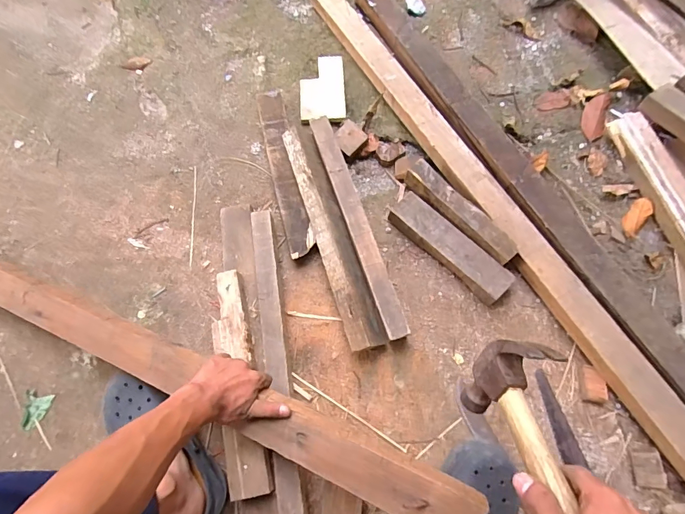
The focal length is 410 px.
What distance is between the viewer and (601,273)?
746 millimetres

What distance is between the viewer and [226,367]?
54.8cm

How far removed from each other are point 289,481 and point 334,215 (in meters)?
0.454

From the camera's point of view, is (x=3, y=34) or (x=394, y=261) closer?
(x=394, y=261)

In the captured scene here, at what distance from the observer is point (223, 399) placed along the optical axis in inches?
20.39

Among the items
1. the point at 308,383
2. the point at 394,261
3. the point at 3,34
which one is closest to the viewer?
the point at 308,383

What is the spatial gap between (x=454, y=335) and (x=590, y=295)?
23.6 centimetres

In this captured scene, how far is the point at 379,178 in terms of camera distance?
2.960 feet

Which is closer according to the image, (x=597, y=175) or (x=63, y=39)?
(x=597, y=175)

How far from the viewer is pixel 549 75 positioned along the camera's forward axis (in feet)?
3.166

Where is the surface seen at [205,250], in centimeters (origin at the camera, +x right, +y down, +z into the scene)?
(-27.7, -1.2, 79.5)

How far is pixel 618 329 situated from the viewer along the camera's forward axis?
2.349ft

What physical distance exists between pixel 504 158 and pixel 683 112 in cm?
32.4

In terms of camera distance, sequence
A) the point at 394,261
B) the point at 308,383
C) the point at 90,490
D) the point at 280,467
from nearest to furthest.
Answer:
the point at 90,490, the point at 280,467, the point at 308,383, the point at 394,261

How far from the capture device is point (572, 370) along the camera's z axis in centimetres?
73.5

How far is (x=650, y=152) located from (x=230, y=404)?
0.888 metres

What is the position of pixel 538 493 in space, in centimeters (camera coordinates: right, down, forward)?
(15.3, 18.7, 33.3)

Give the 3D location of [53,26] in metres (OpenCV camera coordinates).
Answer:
(-0.751, -0.596, 0.997)

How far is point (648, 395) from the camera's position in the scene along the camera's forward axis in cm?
68.0

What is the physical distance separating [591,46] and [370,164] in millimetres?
587

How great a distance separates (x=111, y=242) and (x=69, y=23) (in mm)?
660

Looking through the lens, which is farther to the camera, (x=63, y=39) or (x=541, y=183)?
(x=63, y=39)

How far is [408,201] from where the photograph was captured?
800 mm
